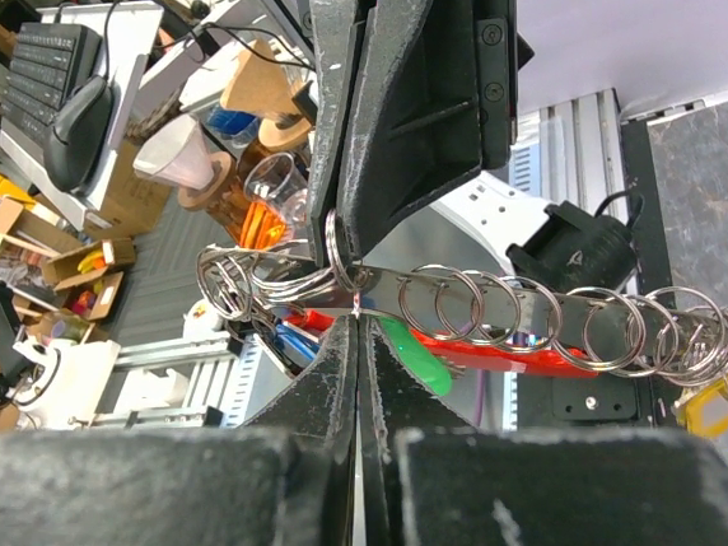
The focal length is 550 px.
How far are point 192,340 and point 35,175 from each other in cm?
31.3

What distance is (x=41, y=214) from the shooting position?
9.714ft

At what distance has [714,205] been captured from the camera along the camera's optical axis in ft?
1.712

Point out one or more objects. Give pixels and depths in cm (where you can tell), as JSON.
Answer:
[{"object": "keys", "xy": [432, 371]}, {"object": "red oblong fob", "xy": [490, 355]}, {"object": "keyring", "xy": [541, 321]}, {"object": "yellow tag", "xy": [713, 404], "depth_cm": 43.2}]

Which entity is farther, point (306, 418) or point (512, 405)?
point (512, 405)

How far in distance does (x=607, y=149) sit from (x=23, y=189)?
166.92 inches

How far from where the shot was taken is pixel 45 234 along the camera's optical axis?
9.409 ft

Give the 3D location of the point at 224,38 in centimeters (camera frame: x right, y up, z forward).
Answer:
(-16.2, 27.2, 63.1)

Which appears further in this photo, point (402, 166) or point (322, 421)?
point (402, 166)

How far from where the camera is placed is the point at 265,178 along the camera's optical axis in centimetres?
82.3

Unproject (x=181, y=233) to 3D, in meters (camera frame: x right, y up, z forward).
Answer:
(-0.894, 0.194, 2.684)

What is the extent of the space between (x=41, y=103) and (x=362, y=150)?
0.578 metres

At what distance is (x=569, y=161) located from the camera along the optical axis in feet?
2.106

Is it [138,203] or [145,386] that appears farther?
[138,203]

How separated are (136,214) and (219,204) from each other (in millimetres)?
2227

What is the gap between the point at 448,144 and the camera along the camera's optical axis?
186mm

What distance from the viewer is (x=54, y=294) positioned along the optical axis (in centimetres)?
275.4

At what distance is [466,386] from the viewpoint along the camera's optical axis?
0.559 m
